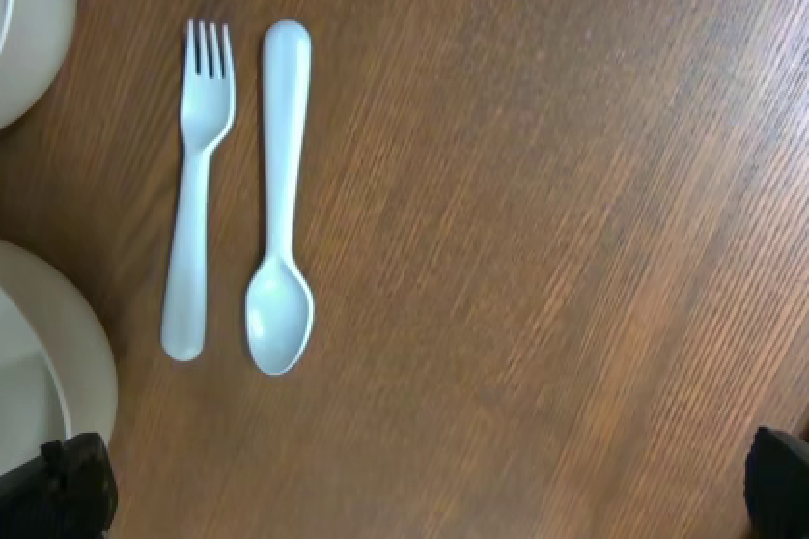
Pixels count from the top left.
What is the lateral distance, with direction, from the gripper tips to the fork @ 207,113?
10 centimeters to the left

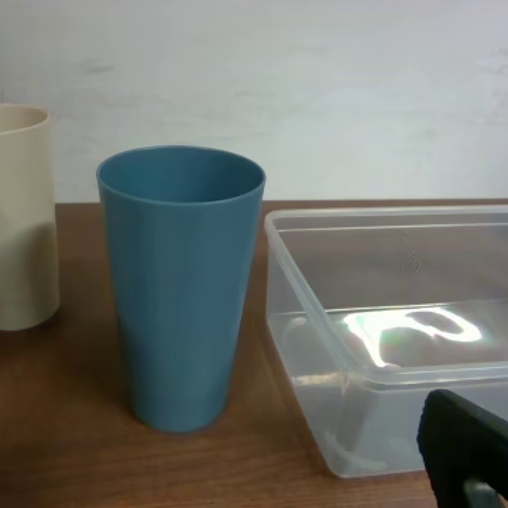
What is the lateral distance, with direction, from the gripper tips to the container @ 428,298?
21 centimeters to the right

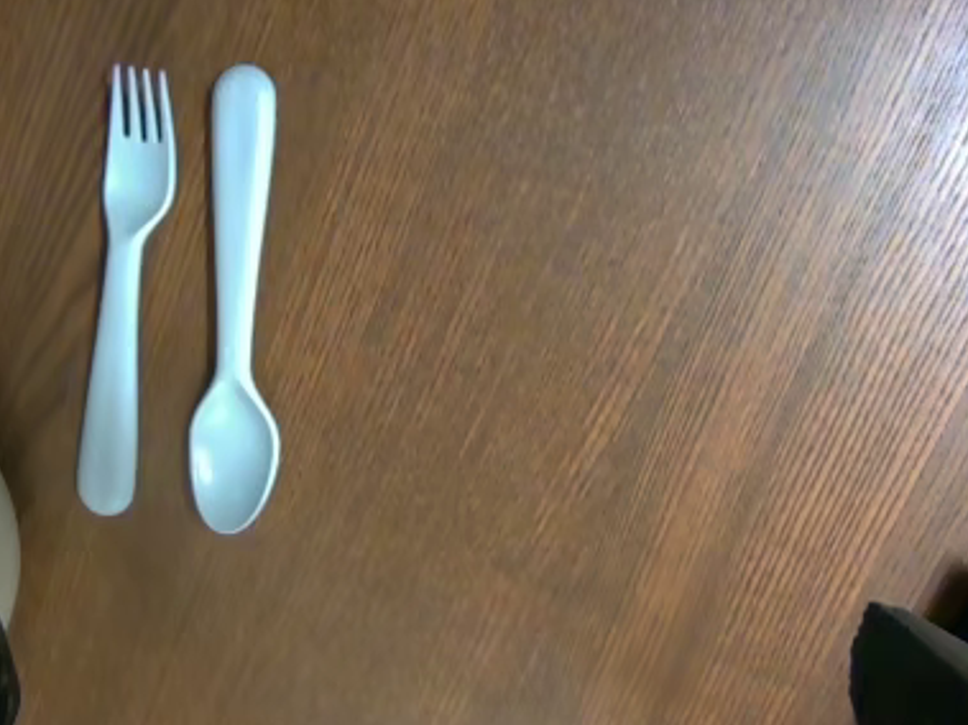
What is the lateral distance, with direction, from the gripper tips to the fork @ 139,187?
10 centimeters to the left

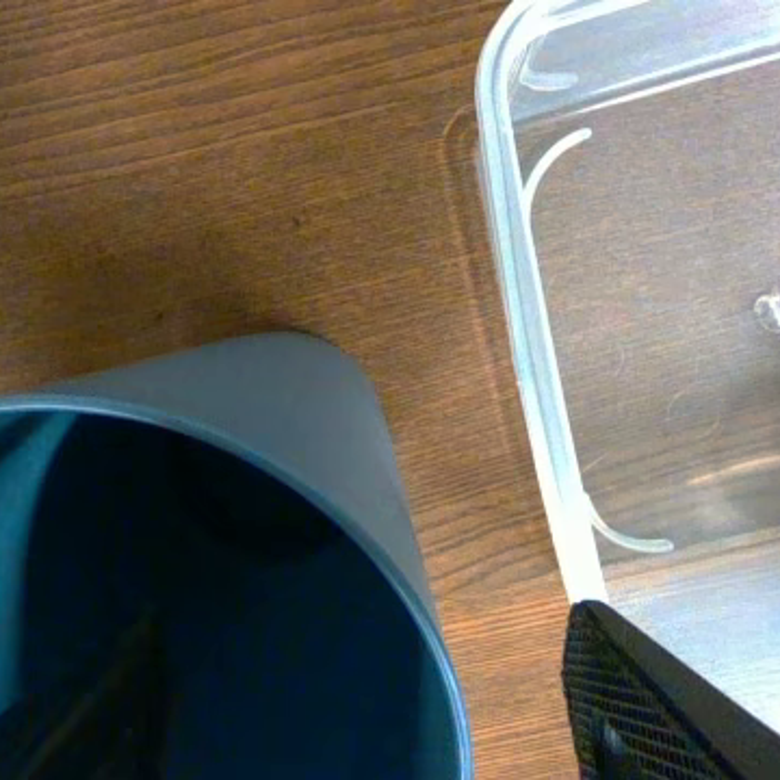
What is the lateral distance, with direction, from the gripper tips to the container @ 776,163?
13 centimeters to the right

